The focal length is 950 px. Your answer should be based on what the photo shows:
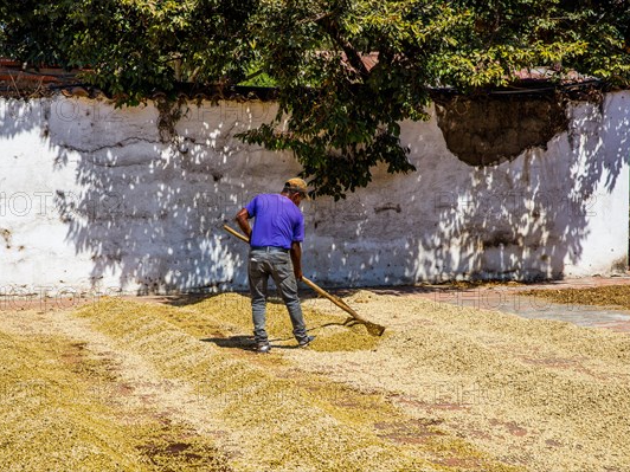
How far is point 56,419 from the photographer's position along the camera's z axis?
555 centimetres

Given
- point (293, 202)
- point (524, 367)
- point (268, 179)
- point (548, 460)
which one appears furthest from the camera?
point (268, 179)

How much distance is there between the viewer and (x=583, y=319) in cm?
1075

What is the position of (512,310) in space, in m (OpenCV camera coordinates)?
(2.40, 0.91, 11.60)

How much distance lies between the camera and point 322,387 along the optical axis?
7113 mm

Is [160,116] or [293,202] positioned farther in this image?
[160,116]

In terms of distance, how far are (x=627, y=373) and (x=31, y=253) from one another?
25.8 feet

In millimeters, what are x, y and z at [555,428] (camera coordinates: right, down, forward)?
(1531, 1226, 6057)

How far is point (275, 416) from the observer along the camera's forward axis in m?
5.96

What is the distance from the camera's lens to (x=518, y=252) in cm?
1461

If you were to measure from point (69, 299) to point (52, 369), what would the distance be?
4.83 metres

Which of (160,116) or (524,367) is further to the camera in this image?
(160,116)

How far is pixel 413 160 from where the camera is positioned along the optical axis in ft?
45.9

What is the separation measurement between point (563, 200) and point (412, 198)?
8.09ft

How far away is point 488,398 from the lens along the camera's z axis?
685cm

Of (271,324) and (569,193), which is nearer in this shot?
(271,324)

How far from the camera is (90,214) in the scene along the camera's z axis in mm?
12660

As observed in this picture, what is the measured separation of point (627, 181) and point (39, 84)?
350 inches

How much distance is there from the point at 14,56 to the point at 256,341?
29.7ft

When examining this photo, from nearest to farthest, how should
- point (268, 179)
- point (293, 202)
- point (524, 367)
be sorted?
point (524, 367)
point (293, 202)
point (268, 179)

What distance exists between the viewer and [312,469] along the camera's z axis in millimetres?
5008

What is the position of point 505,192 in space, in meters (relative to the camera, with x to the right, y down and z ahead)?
(2.88, -0.66, 14.46)

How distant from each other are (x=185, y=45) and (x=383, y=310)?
13.3 feet
